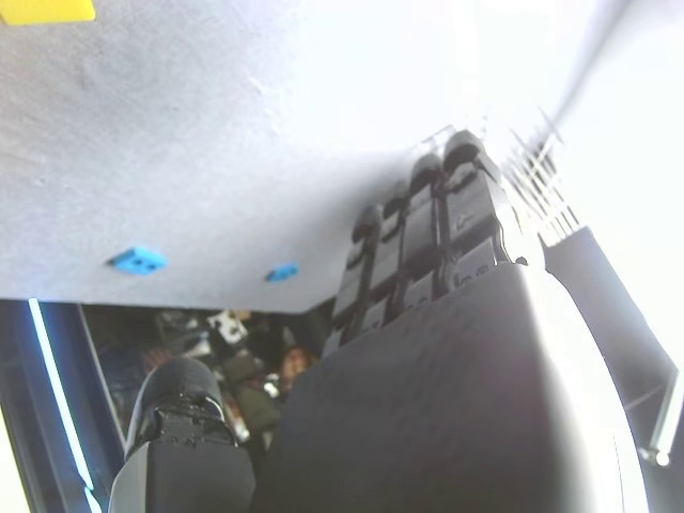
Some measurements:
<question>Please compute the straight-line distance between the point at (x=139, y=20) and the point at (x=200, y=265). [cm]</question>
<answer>approx. 28.7 cm</answer>
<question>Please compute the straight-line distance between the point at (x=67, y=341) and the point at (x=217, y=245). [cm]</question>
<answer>approx. 36.7 cm</answer>
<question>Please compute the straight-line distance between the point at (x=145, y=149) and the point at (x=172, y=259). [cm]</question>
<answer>approx. 16.7 cm</answer>
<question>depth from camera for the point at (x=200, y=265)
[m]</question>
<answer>approx. 0.403 m</answer>
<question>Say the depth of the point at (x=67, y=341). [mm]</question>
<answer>approx. 538 mm</answer>
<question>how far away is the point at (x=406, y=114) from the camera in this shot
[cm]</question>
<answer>approx. 32.3 cm</answer>
